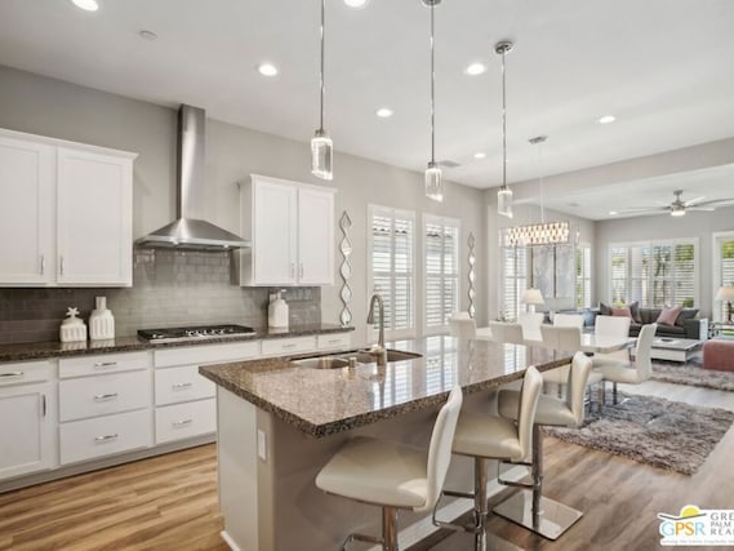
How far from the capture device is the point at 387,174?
5577mm

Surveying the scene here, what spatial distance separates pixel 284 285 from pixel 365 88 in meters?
2.04

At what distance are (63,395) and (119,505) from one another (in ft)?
2.84

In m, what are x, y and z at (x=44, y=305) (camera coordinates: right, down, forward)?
(-2.56, 0.24, 3.19)

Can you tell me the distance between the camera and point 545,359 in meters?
2.36

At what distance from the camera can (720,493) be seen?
2690mm

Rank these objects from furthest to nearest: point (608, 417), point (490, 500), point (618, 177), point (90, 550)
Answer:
point (618, 177)
point (608, 417)
point (490, 500)
point (90, 550)

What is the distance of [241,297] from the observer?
13.8ft

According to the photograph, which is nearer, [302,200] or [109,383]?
[109,383]

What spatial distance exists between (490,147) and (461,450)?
4.00m

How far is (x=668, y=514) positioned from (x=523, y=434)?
146 cm

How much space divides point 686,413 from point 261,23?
5.32 meters

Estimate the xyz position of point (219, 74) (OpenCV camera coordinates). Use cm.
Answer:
(-116, -158, 318)

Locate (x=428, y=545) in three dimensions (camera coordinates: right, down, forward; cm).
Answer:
(33, 144, 218)

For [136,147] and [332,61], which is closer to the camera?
[332,61]

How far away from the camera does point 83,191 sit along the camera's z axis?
3.10 m

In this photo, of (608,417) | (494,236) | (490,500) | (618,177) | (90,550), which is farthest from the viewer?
(494,236)

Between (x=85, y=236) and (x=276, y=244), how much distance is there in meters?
1.59

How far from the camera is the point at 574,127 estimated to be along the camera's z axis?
168 inches

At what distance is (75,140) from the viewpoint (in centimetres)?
333

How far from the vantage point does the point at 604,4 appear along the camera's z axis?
238cm

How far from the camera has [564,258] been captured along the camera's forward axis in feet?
30.5

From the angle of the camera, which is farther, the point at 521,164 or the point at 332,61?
the point at 521,164
